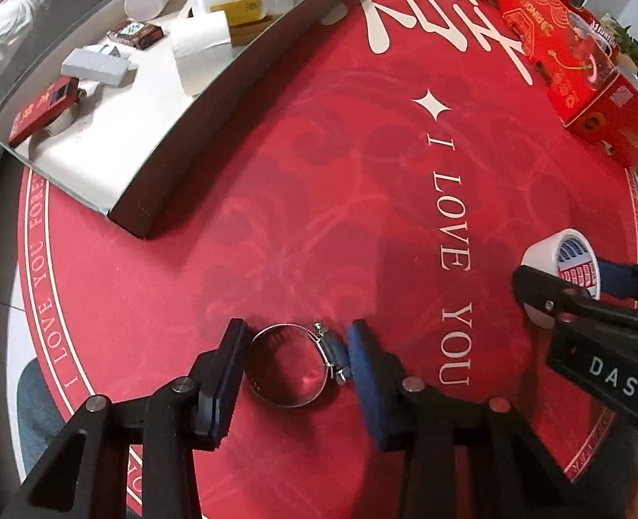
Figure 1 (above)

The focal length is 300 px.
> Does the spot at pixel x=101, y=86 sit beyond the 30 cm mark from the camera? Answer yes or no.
No.
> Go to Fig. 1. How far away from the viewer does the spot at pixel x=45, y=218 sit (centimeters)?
About 12.7 cm.
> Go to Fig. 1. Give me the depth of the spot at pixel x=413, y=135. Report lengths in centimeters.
16.0 cm, roughly.
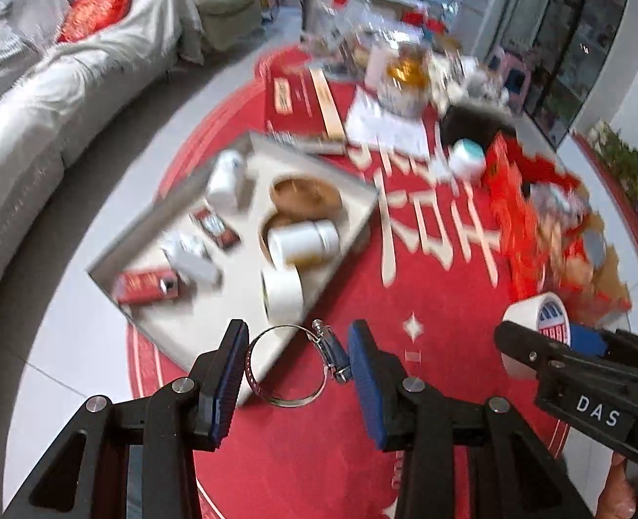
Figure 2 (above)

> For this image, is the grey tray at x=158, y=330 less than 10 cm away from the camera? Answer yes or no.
No.
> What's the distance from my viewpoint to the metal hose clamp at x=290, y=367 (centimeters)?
The camera is 26.4 cm from the metal hose clamp at x=290, y=367.
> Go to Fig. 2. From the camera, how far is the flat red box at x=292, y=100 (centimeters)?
It's 47.1 cm away.
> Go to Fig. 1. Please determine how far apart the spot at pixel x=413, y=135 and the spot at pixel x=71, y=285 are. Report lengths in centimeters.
Around 21.3 cm.
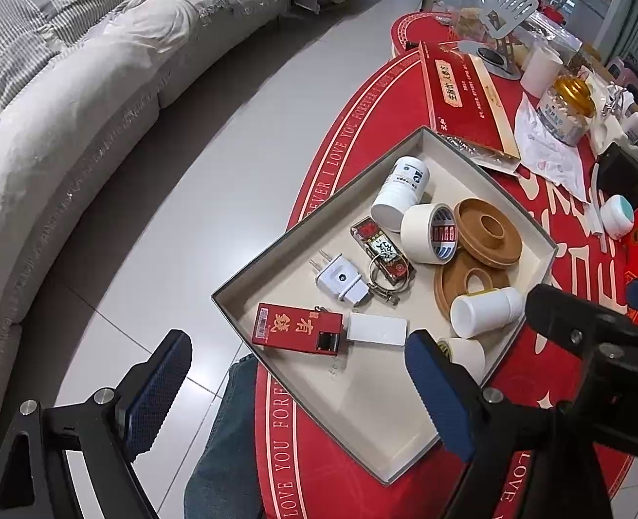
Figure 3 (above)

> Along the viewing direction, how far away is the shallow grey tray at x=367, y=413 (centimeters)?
22.4 cm from the camera.
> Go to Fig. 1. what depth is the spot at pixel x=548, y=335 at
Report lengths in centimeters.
It's about 13.8 cm away.
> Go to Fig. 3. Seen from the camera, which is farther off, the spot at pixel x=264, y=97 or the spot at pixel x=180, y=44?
Looks like the spot at pixel x=264, y=97.
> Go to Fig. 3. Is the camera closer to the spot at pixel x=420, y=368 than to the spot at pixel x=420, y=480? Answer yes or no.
Yes.
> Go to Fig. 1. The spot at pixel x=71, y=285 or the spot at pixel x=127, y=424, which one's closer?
It's the spot at pixel x=127, y=424.
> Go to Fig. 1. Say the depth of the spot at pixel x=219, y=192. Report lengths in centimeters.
14.0 cm.
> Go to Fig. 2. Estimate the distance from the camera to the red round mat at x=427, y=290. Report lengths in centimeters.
33.1 cm.
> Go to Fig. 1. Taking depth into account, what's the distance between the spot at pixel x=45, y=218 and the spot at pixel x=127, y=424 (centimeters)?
I get 15.4 cm.
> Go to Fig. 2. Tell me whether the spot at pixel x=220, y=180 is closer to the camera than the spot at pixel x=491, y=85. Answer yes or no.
Yes.
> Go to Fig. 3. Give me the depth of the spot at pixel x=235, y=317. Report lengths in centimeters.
It's 25.2 cm away.
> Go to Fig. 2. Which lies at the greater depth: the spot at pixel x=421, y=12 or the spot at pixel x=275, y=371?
The spot at pixel x=421, y=12 is deeper.
